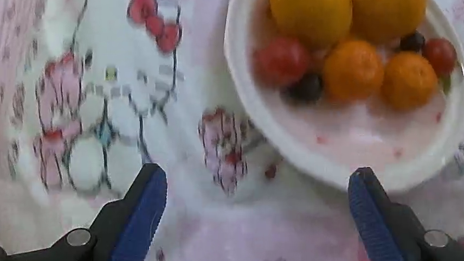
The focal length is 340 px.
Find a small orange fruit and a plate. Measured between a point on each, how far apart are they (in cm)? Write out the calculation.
Small orange fruit: pixel (352, 74), depth ≈ 20.3 cm
Plate: pixel (324, 140), depth ≈ 21.4 cm
Difference across the image ≈ 4.5 cm
Depth difference = 21.4 − 20.3 = 1.1 cm
Total distance = √(difference across the image² + depth difference²) = √(4.5² + 1.1²) = 4.6 cm
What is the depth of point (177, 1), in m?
0.219
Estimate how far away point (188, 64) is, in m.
0.209
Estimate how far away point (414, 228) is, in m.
0.076
